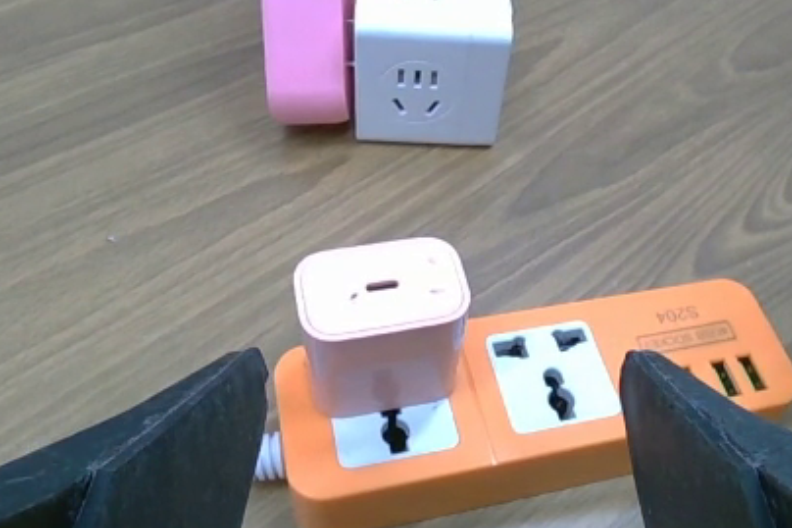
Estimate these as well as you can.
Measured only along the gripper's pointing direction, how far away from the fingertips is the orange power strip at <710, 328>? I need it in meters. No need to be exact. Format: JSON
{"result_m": 0.06}

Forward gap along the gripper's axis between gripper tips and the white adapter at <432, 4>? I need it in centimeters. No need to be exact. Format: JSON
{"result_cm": 18}

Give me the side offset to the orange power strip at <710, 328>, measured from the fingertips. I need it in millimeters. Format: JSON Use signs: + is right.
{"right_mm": 82}

